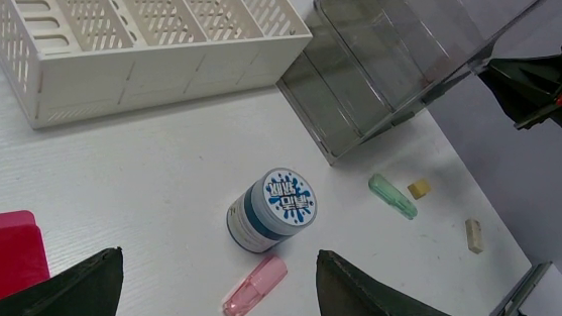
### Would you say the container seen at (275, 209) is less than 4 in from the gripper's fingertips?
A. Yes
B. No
B. No

